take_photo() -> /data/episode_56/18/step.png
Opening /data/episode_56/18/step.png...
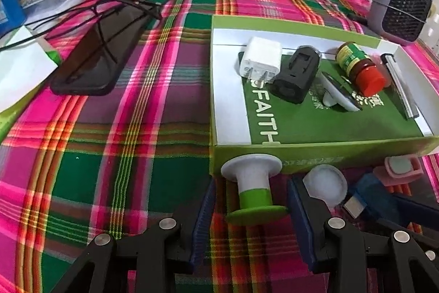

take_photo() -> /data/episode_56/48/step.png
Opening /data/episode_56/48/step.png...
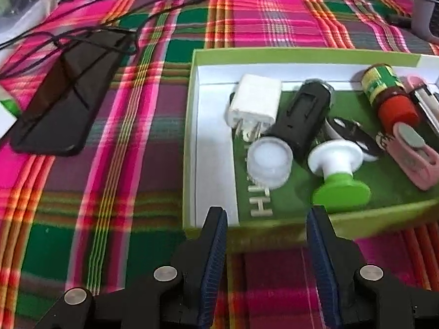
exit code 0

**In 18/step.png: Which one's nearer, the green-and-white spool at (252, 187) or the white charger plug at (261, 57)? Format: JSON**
{"answer": "green-and-white spool"}

